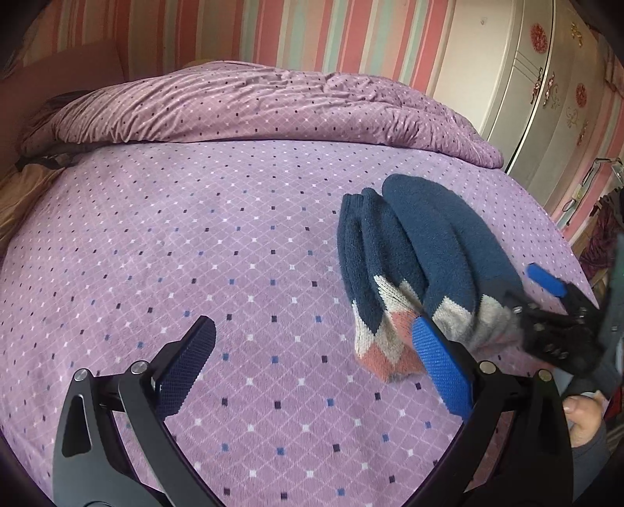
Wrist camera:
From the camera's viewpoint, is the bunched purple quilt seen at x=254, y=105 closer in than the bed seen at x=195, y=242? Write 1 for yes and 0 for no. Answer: 0
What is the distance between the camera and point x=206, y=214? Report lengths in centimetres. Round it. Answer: 38 cm.
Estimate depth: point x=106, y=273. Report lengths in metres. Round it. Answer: 0.26 m.
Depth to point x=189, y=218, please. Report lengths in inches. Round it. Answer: 14 in.
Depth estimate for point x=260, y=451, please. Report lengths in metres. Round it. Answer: 0.16 m.
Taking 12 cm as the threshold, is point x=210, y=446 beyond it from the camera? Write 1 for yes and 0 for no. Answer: 1
